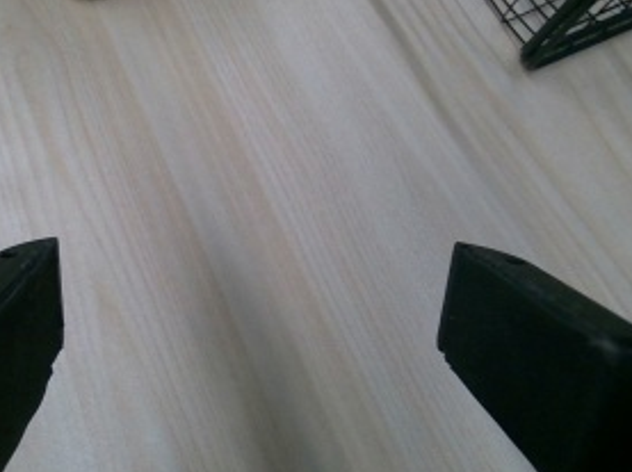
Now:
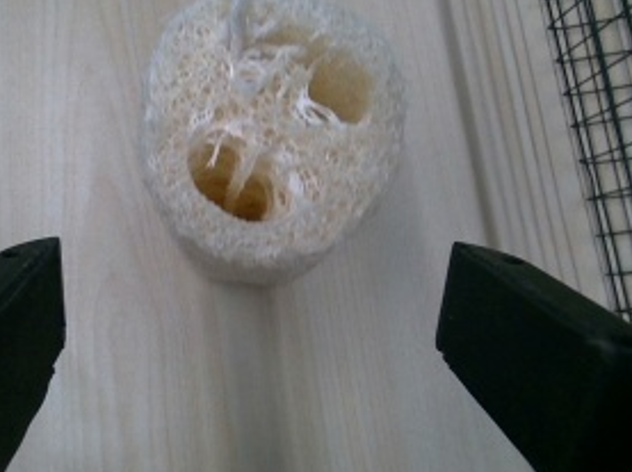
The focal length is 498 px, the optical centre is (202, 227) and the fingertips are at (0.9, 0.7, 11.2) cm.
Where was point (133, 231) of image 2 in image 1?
out of view
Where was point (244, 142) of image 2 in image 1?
out of view
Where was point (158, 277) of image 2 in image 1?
[48, 14]
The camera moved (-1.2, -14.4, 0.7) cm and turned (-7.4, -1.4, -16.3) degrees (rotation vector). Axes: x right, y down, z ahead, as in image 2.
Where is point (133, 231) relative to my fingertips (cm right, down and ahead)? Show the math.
In image 1: out of view, so can't triangulate
Depth by eye ≈ 18.5 cm
Right of the camera = (x - centre x) × depth / focal length = (133 - 202) × 18.5 / 498 = -2.6 cm
Down from the camera = (y - centre y) × depth / focal length = (231 - 227) × 18.5 / 498 = 0.1 cm
From the fingertips = (right, down, depth) - fingertips = (-2.6, 0.1, 18.5) - (0.9, 0.7, 11.2) = (-3.5, -0.6, 7.3) cm
Between the fingers? no
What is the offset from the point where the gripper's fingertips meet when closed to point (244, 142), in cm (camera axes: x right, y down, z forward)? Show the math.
In image 1: out of view, so can't triangulate
Depth by eye ≈ 10.7 cm
Right of the camera = (x - centre x) × depth / focal length = (244 - 202) × 10.7 / 498 = 0.9 cm
Down from the camera = (y - centre y) × depth / focal length = (142 - 227) × 10.7 / 498 = -1.8 cm
From the fingertips = (right, down, depth) - fingertips = (0.9, -1.8, 10.7) - (0.9, 0.7, 11.2) = (0.0, -2.5, -0.5) cm
Between the fingers? no
